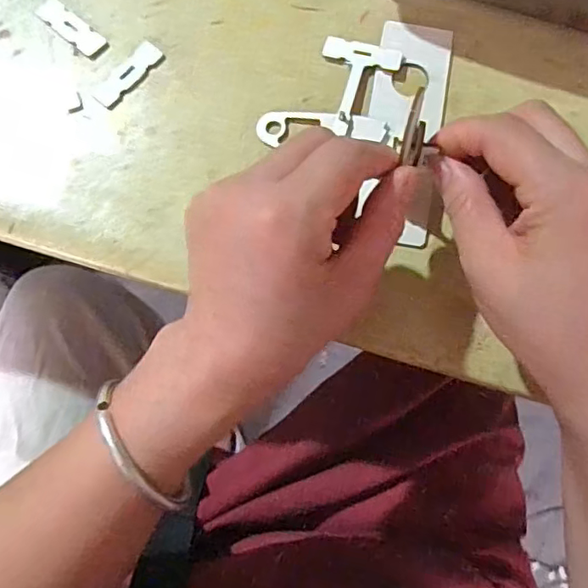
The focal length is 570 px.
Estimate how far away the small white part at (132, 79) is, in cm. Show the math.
Edge pixels: (98, 103), (158, 48)
Real span ≈ 5.1 cm
Span in pixels = √((158 - 98)² + (103 - 48)²) = 81 px
Depth = focal length · real span / span in pixels = 570 · 5.1 / 81 = 35.9 cm
